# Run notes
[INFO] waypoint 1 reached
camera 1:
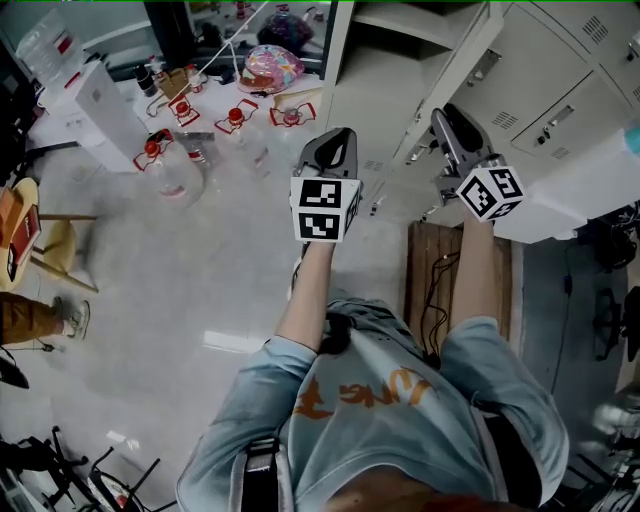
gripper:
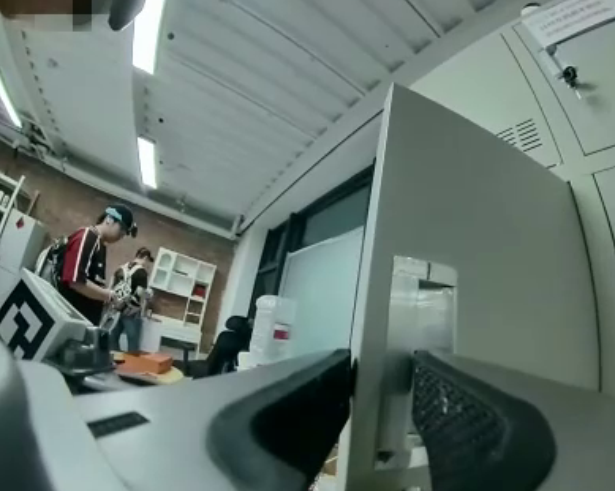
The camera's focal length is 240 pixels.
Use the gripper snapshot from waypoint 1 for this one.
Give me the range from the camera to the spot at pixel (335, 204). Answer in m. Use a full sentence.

The image puts the spot at pixel (335, 204) at a depth of 2.6 meters.

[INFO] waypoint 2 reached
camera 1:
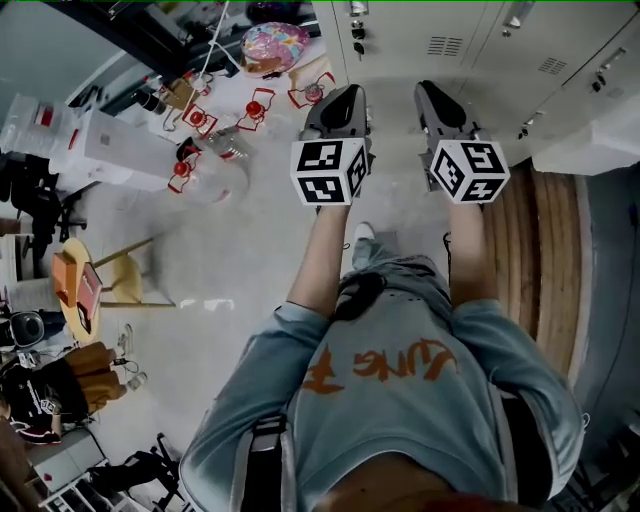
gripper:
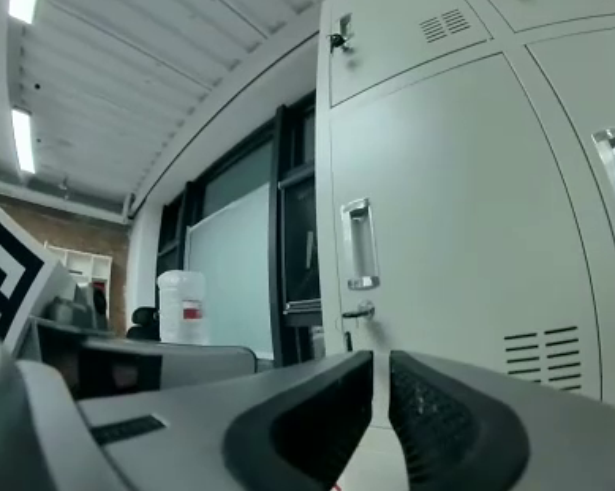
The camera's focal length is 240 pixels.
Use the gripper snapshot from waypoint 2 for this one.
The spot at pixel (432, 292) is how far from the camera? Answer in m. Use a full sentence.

The range from the camera to the spot at pixel (432, 292) is 0.2 meters.

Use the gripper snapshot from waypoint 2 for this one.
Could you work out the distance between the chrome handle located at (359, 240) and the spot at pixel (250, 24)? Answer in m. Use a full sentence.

Measured point to point, the chrome handle located at (359, 240) and the spot at pixel (250, 24) are 1.9 meters apart.

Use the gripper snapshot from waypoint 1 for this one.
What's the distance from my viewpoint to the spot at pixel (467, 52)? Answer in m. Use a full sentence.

The range from the camera to the spot at pixel (467, 52) is 0.4 meters.

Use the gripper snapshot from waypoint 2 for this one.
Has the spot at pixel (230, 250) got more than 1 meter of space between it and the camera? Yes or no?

Yes

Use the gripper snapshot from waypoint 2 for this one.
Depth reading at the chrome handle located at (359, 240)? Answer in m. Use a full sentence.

The image puts the chrome handle located at (359, 240) at a depth of 0.3 meters.

